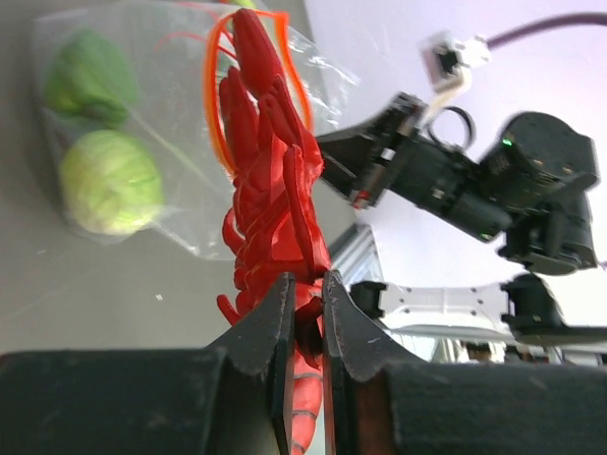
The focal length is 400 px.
**Question:** Looking at this photo, what's the depth of the surface at (543, 244)?
(A) 12 cm (B) 33 cm (C) 20 cm (D) 8 cm
**Answer:** B

**Question:** Report the depth value at the surface at (440, 78).
(A) 31 cm (B) 65 cm
**Answer:** A

**Question:** The surface at (325, 89) is less than 90 cm from camera, true?
(A) No (B) Yes
**Answer:** B

**Question:** How far away does the surface at (379, 315) sit from the point where this was shot?
(A) 66 cm (B) 112 cm
**Answer:** A

**Question:** The surface at (403, 9) vs the surface at (565, 130): how much deeper into the scene is the first?
(A) 131 cm (B) 80 cm (C) 215 cm (D) 49 cm
**Answer:** D

**Question:** Give me the depth of the surface at (549, 326).
(A) 36 cm (B) 52 cm (C) 25 cm
**Answer:** B

